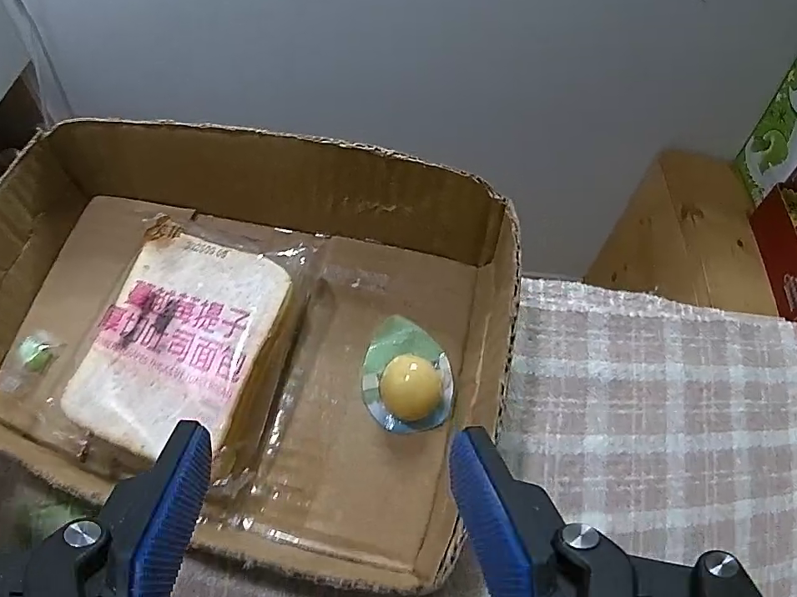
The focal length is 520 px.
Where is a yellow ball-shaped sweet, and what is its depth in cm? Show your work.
Location: (408, 383)
Opposite edges: (387, 364), (433, 410)
Size in pixels = sqrt((433 - 387)^2 + (410 - 364)^2) = 65 px
Physical size ≈ 2.8 cm
Depth = focal length * physical size / size in pixels = 520 * 2.8 / 65 = 22.4 cm
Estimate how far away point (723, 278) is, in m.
0.513
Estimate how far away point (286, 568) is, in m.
0.147
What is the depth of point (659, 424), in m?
0.216
